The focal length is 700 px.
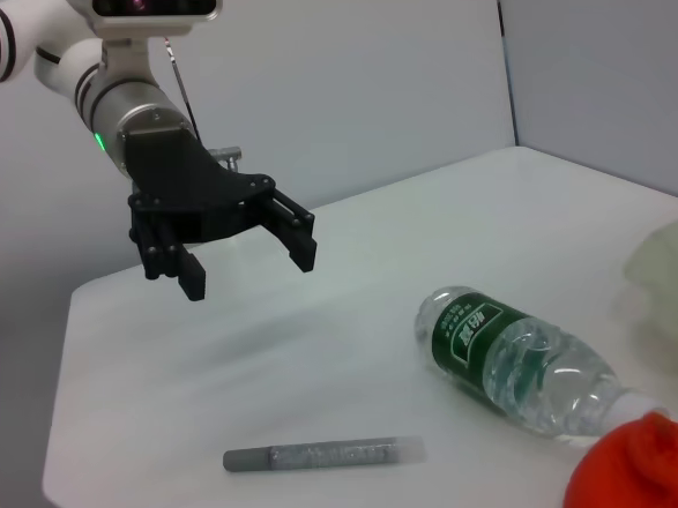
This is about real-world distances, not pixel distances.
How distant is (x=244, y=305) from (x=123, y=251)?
0.836 ft

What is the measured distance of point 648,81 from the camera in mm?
658

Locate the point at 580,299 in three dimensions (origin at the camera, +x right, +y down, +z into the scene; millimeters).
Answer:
(189, 36, 546)

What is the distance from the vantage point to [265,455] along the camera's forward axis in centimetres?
44.1

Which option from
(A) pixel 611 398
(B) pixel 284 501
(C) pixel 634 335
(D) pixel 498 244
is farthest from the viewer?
(D) pixel 498 244

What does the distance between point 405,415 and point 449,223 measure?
1.072ft

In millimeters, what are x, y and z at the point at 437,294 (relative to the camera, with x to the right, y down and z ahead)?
(67, 28, 477)

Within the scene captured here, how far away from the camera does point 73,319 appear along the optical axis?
74.3cm

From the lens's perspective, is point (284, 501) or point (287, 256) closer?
point (284, 501)

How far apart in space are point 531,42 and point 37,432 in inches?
30.69

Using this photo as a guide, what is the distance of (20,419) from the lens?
0.896 m

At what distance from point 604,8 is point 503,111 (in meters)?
0.245

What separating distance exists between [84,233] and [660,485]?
70.9 centimetres

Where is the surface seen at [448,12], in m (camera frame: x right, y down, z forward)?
(0.133, -0.294, 0.855)

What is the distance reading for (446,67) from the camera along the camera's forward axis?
879 millimetres

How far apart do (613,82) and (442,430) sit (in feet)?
1.453

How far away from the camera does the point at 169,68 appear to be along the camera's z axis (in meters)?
0.804

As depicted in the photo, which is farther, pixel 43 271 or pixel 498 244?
pixel 43 271

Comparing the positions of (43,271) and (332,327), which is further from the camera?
(43,271)

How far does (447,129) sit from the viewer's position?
2.989 feet

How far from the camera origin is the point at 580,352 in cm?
38.9

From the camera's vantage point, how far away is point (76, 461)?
1.654ft

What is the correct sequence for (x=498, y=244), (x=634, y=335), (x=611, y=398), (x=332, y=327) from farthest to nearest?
(x=498, y=244), (x=332, y=327), (x=634, y=335), (x=611, y=398)
